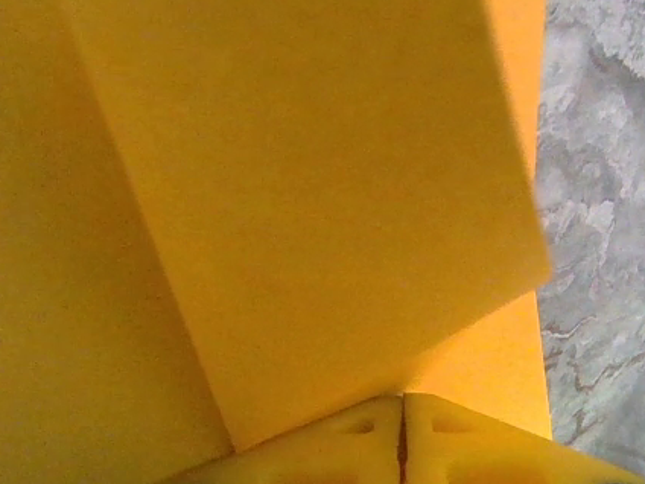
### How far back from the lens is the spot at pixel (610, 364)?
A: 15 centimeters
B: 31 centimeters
A: 15 centimeters

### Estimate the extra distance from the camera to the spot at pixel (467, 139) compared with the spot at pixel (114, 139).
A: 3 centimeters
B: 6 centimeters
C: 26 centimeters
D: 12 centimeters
A: 3 centimeters

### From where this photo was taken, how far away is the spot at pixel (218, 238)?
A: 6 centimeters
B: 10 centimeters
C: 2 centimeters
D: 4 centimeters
A: 6 centimeters

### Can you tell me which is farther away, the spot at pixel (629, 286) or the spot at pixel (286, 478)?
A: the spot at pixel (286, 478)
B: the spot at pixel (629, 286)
B: the spot at pixel (629, 286)

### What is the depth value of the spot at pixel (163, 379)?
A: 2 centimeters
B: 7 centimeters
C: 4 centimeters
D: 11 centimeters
B: 7 centimeters

